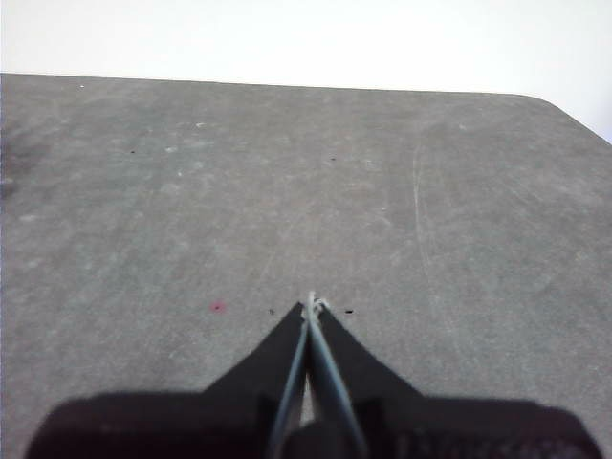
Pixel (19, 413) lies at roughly 224 millimeters from the camera.
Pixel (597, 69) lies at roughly 702 millimeters from the camera.
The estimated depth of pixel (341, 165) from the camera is 488 millimeters.
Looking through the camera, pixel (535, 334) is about 292 millimeters away.
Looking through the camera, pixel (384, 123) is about 606 millimeters away.
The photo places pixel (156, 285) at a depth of 310 millimeters.
